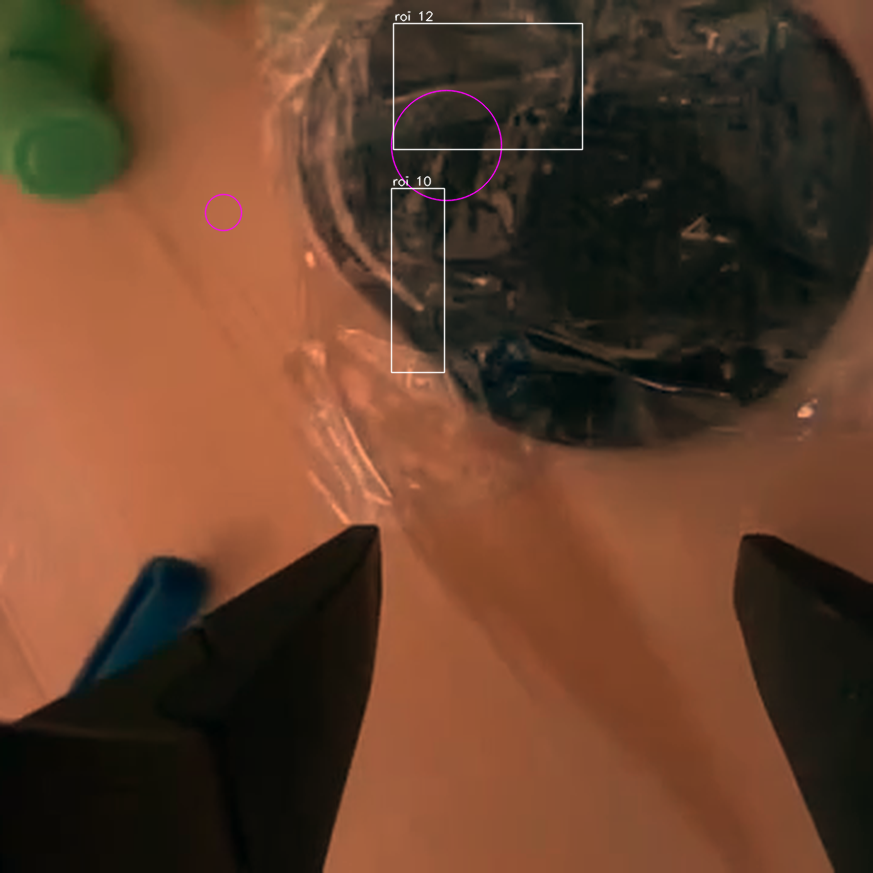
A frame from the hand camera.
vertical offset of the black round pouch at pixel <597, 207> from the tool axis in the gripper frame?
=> The up/down move of the end effector in its own frame that lines it up with the black round pouch at pixel <597, 207> is 4.9 centimeters up.
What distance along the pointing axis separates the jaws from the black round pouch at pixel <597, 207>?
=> Along the gripper's pointing direction, the black round pouch at pixel <597, 207> lies ahead of the fingertips by 1.4 centimeters.
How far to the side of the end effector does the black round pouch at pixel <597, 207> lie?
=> For the fingers to line up with the black round pouch at pixel <597, 207>, the hand should shift 0.4 centimeters right.
